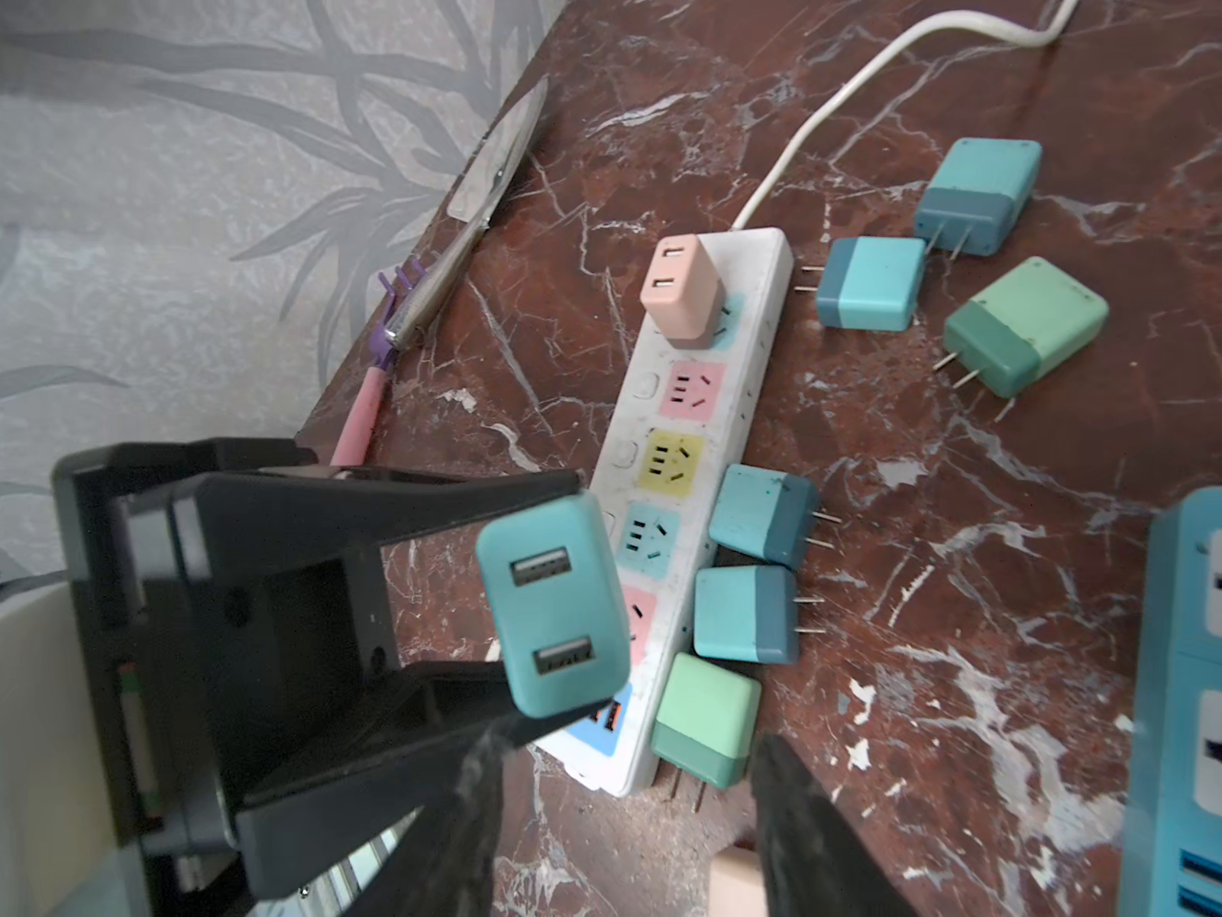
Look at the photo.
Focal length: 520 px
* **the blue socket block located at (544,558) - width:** 1 inch
